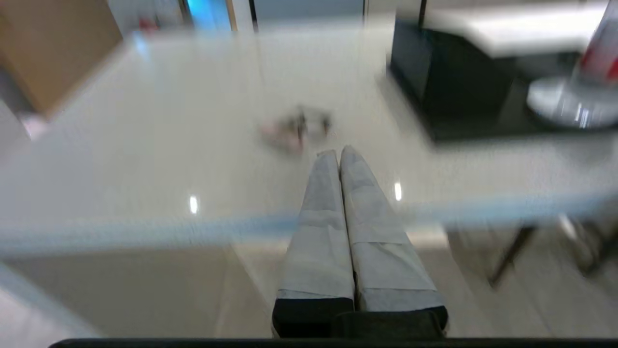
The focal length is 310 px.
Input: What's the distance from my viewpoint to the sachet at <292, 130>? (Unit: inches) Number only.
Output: 16.1
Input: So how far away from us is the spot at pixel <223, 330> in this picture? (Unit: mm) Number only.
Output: 1090
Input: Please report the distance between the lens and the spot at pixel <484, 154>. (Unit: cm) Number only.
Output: 37.9
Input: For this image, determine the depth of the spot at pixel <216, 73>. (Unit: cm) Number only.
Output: 57.5
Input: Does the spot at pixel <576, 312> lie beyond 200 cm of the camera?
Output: no
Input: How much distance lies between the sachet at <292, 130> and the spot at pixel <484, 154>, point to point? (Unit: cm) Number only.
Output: 23.9
